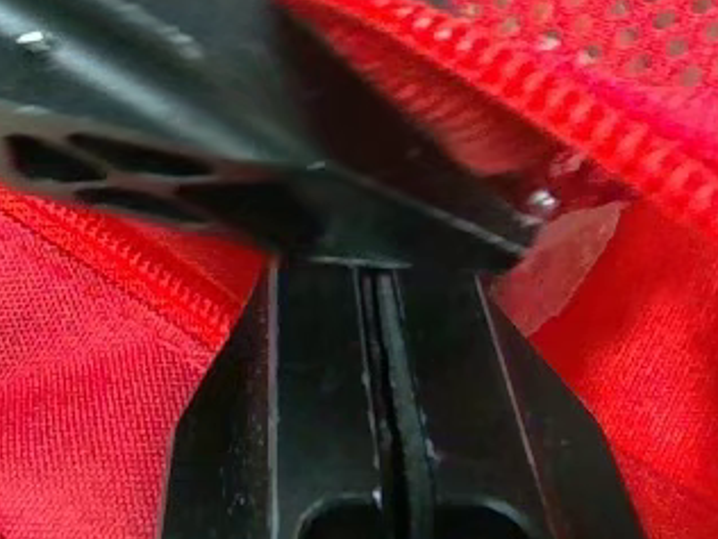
i need the depth for the spot at <685, 467>
Tell me briefly.
9.8 cm or so.
Depth check: is the spot at <44, 119> in front of the spot at <1, 428> from the camera's point of view?
yes
Of the spot at <230, 283> and the spot at <146, 201>, which lies nearer to the camera? Tell me briefly.
The spot at <146, 201> sits closer.
